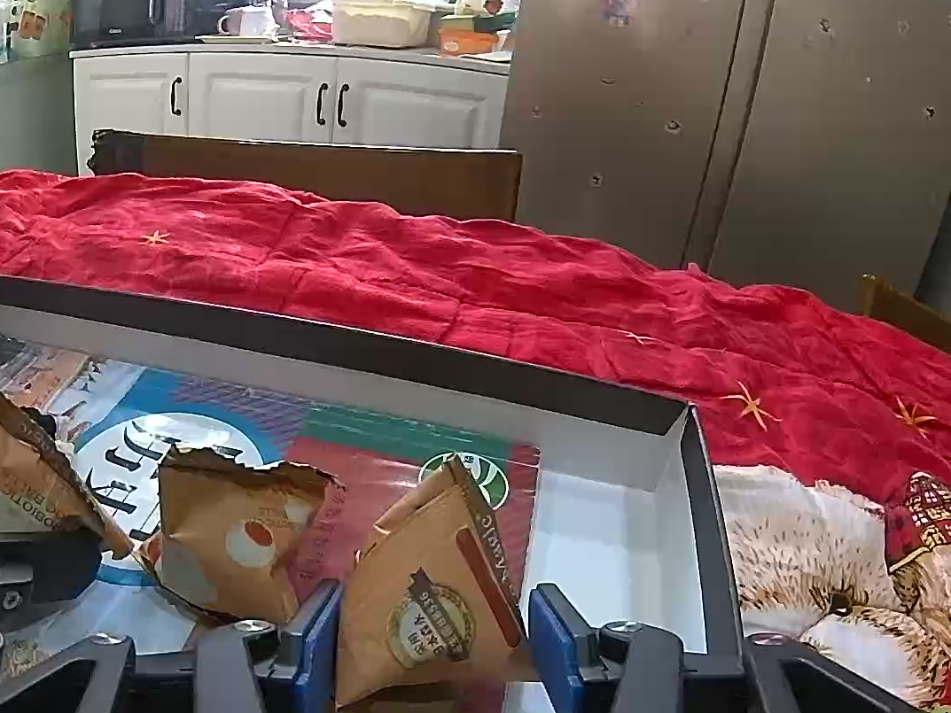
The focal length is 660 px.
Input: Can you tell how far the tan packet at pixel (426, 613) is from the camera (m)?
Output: 0.118 m
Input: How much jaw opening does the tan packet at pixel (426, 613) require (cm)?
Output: 3.1 cm
